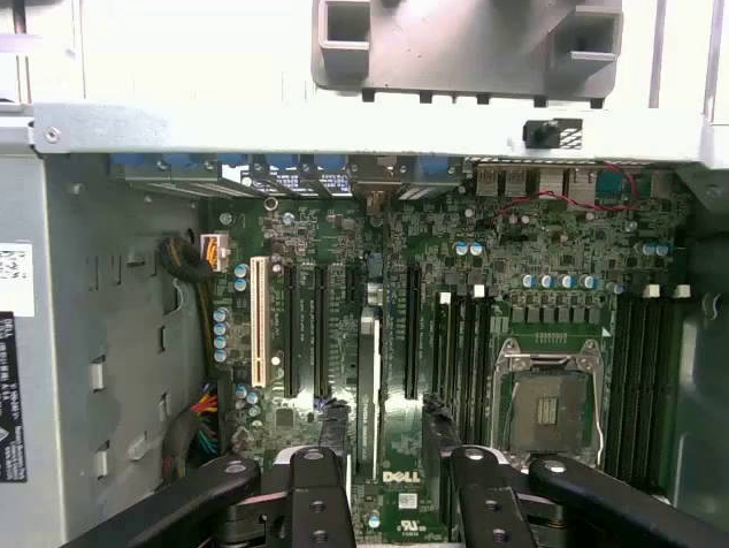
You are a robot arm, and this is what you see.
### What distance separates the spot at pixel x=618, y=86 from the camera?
Approx. 313 millimetres

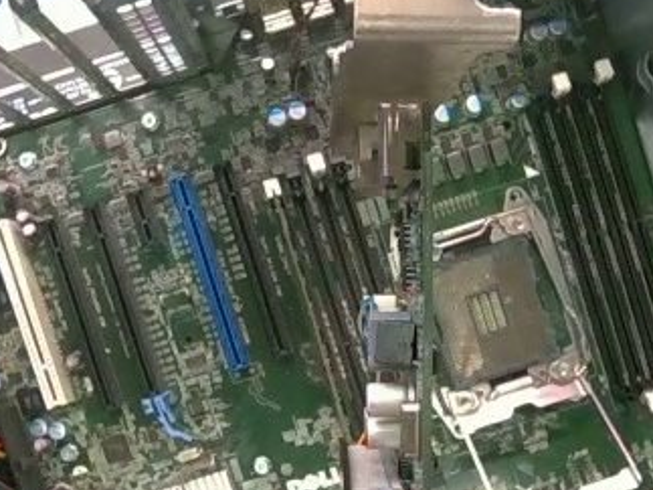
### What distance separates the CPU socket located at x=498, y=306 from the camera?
Approx. 363 millimetres

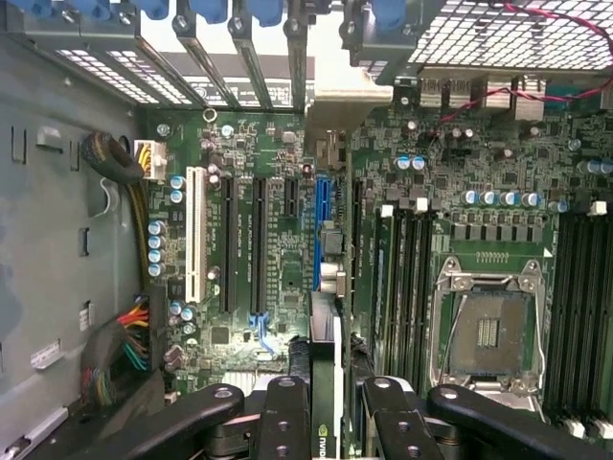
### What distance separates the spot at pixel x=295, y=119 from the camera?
Approx. 245 millimetres

